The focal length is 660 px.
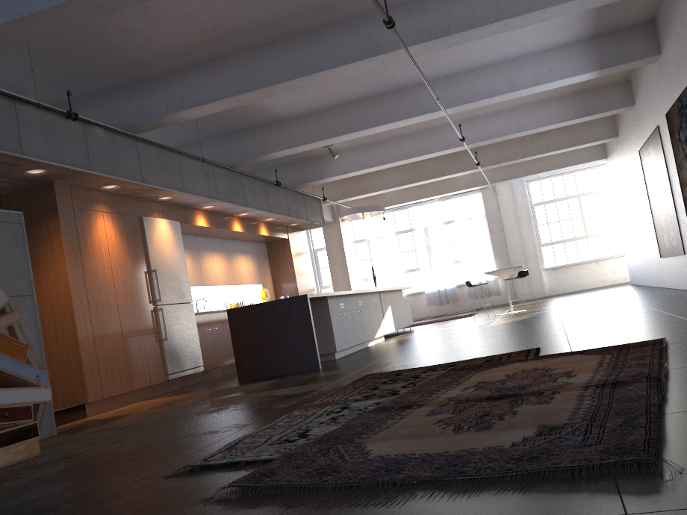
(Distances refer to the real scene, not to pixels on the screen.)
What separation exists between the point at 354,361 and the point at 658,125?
629cm

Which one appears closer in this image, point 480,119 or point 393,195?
point 480,119

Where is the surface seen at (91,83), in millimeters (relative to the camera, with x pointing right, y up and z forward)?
(-3096, 2133, 8323)

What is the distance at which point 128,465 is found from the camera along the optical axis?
3845 millimetres

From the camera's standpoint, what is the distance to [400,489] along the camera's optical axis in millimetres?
2273

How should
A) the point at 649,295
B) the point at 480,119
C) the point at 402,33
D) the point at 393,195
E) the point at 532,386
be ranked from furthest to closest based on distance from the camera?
the point at 393,195, the point at 480,119, the point at 649,295, the point at 402,33, the point at 532,386

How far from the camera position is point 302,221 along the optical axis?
46.4ft

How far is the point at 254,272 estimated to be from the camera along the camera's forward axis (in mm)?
13702

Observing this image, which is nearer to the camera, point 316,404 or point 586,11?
point 316,404

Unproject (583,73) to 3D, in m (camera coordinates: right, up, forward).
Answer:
(3.54, 2.72, 9.68)

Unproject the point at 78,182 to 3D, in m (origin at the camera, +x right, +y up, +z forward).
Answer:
(-3.12, 0.88, 7.96)

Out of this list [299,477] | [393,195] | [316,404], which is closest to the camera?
[299,477]

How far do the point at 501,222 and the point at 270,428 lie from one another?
18.0 m

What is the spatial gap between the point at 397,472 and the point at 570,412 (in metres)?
0.91

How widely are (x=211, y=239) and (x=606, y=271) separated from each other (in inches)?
524

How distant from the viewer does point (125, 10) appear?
6.70m

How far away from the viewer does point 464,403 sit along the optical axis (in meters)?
3.61

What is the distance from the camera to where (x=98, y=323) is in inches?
314

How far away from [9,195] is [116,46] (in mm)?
2170

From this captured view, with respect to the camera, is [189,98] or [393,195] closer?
[189,98]

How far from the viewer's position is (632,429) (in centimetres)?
236

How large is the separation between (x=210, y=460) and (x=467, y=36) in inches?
229

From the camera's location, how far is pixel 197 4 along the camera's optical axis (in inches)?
268
